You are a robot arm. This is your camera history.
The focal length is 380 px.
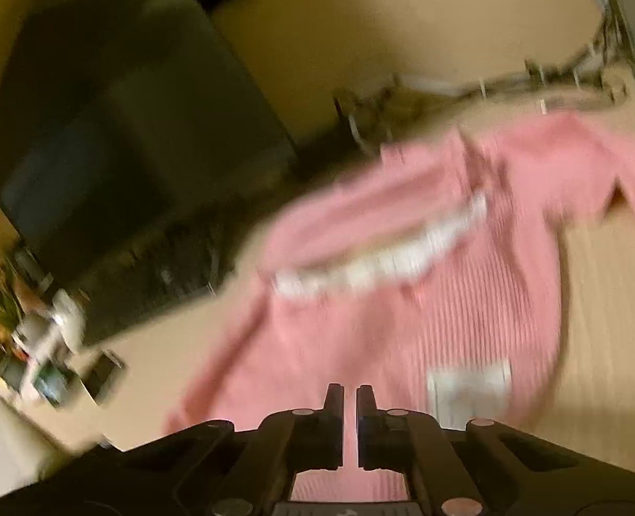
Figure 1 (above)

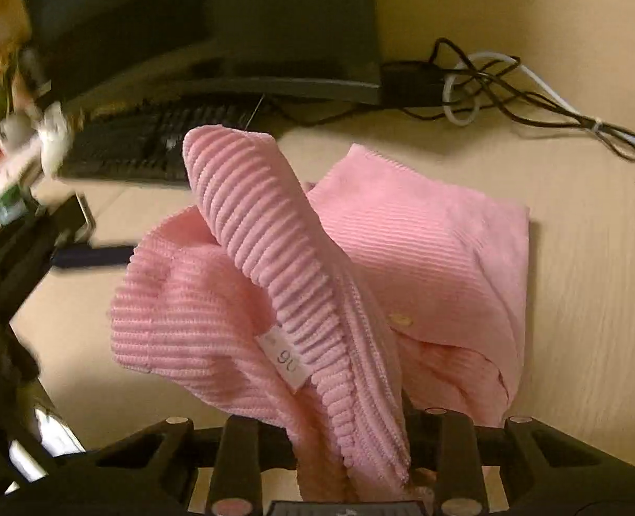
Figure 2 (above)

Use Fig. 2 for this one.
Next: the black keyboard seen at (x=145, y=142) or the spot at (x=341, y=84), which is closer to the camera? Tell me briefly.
Should be the spot at (x=341, y=84).
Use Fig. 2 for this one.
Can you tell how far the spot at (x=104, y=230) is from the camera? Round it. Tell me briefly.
0.46 m, roughly.
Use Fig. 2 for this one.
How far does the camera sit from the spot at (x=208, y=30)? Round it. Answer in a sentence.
The depth is 0.35 m.
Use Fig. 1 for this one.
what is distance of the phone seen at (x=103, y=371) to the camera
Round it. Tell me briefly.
Approximately 0.55 m.
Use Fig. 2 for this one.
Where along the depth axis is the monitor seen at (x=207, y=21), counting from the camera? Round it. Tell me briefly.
Around 0.34 m.
